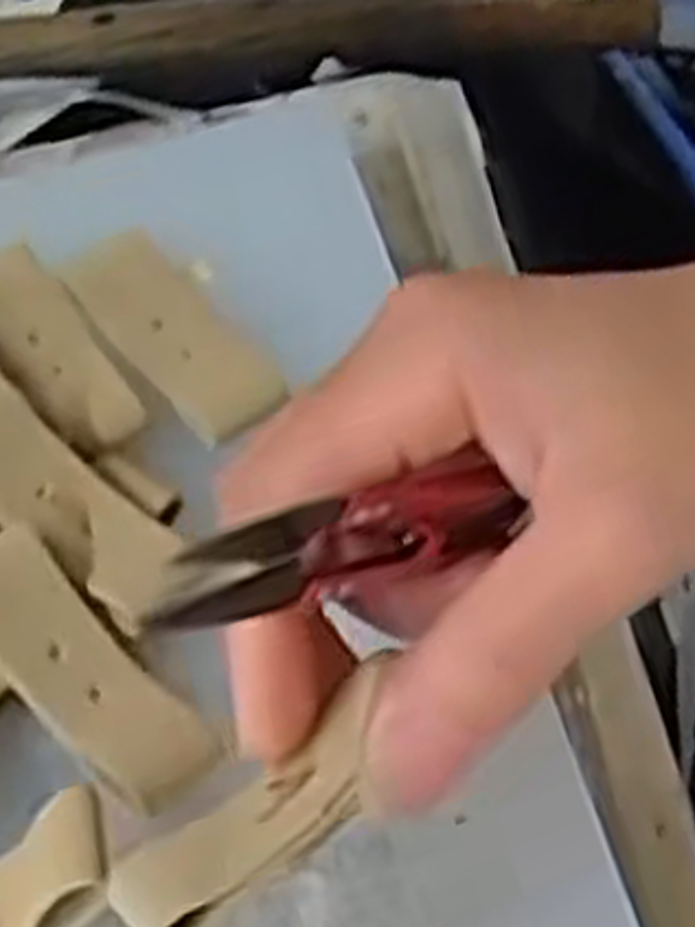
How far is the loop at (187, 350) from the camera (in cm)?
36.4
